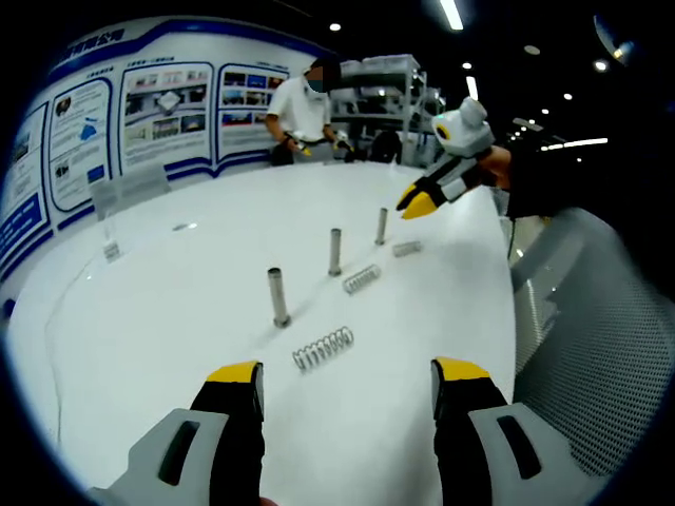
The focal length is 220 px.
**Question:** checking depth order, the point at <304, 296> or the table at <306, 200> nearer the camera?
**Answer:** The point at <304, 296>

